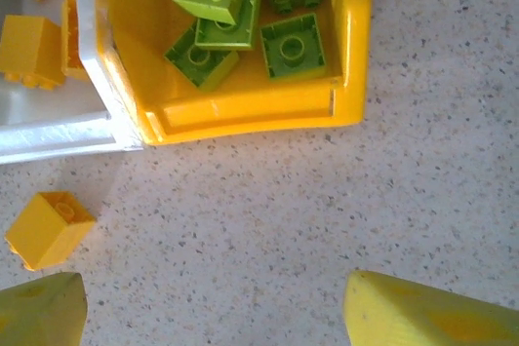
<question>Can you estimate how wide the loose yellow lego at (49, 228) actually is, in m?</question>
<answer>Looks like 0.049 m.</answer>
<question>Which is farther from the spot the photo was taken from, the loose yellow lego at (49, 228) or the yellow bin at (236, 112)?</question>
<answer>That's the loose yellow lego.</answer>
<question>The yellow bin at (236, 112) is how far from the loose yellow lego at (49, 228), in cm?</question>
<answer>Approximately 13.5 cm.</answer>
